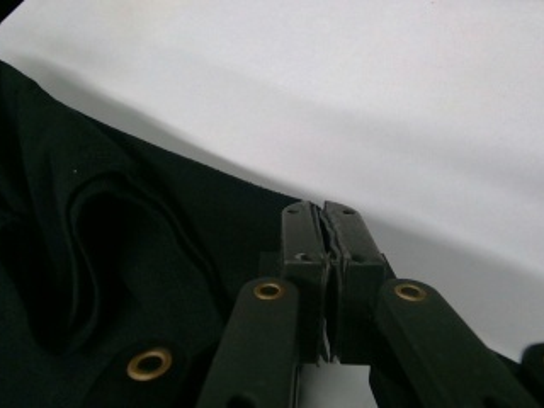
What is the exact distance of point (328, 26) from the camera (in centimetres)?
25.9

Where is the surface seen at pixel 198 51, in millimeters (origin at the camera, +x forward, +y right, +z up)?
(300, -60, 123)

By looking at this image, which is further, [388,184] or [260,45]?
[260,45]

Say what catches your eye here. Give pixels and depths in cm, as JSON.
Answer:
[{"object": "garment", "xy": [48, 247], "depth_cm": 20.6}]

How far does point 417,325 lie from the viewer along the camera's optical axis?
6.1 cm

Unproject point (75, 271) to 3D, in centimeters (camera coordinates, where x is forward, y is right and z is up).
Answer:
(18.2, -9.6, -3.3)

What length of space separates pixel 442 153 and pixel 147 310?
0.540 feet

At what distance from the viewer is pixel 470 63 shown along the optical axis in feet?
0.663

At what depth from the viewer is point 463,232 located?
0.161 m

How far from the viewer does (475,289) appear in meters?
0.149

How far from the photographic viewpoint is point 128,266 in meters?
0.185

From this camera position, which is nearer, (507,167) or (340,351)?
(340,351)

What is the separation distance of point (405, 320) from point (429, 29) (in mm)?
220

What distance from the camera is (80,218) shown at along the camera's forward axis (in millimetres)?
175

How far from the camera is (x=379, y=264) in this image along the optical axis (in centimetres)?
7.8

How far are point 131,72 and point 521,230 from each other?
0.308m

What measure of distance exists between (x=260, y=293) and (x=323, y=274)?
0.015 metres
